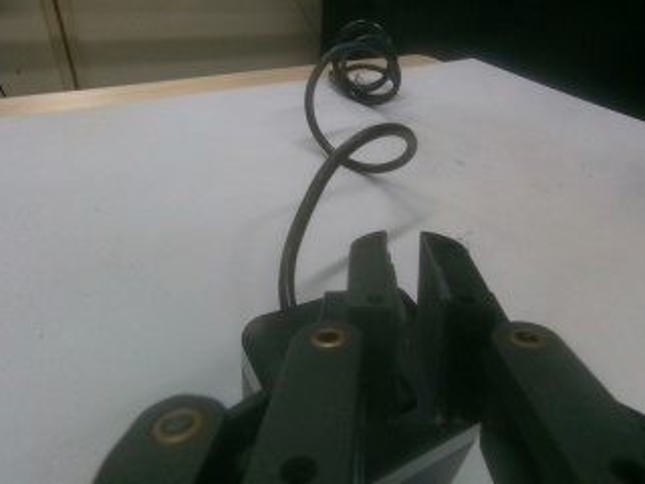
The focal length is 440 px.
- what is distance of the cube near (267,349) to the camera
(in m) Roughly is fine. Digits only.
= 0.13
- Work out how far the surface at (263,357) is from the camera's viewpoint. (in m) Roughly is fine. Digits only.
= 0.13
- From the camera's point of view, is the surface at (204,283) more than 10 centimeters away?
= Yes
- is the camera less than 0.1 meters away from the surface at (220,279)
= No
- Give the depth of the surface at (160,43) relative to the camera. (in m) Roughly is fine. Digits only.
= 1.47
